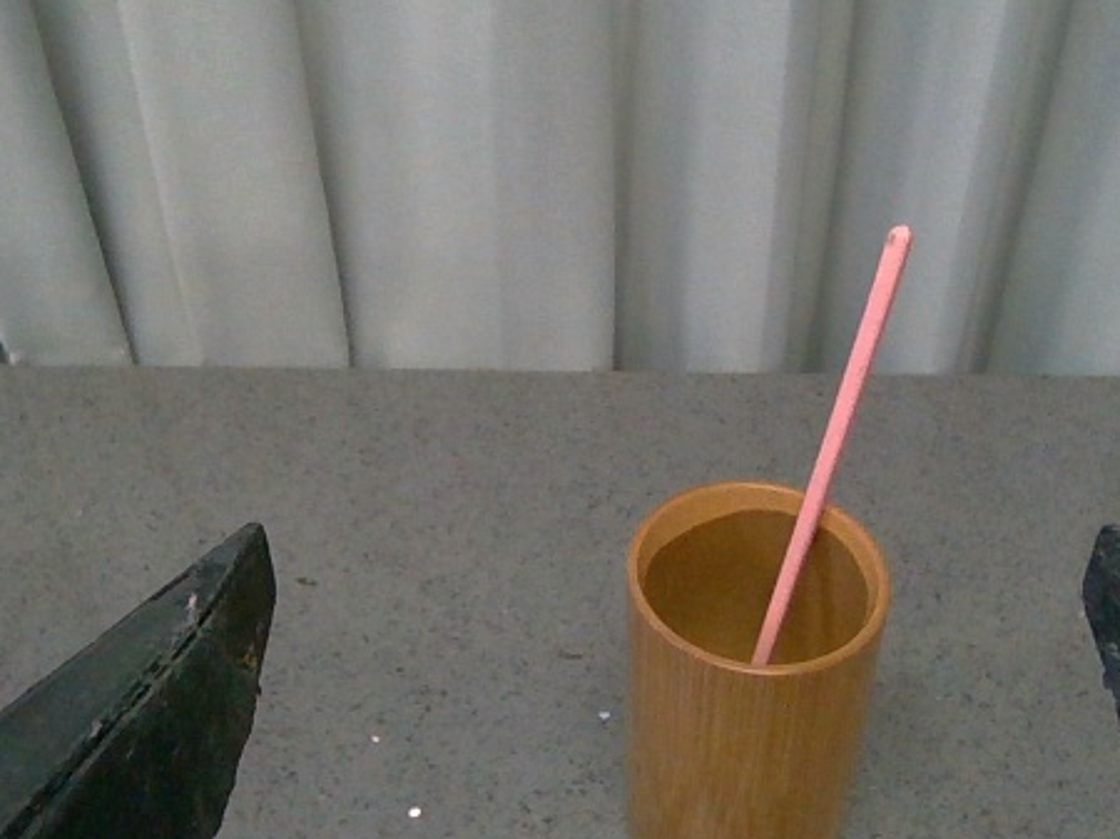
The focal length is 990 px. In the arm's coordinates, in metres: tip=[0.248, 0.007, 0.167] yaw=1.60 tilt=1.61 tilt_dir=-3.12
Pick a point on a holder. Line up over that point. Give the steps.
Holder: pixel (750, 725)
Spot straight below the gripper: below the image
Error right in the image ~ 0.037 m
Error up in the image ~ 0.121 m
Image right, in the arm's axes = (cos(yaw), sin(yaw)) = (cos(1.60), sin(1.60)) = (-0.029, 1.000)
Image up, in the arm's axes = (-sin(yaw), cos(yaw)) = (-1.000, -0.029)
Move = error right * image right + error up * image up = 0.037 * (-0.029, 1.000) + 0.121 * (-1.000, -0.029) = (-0.122, 0.033) m
Goal = tip + move = (0.248, 0.007) + (-0.122, 0.033) = (0.126, 0.040) m
Distance to move = sqrt((-0.122)**2 + 0.033**2) = 0.126 m
Lined up before the move (within 0.02 m)? 0.126 >= 0.02, so no
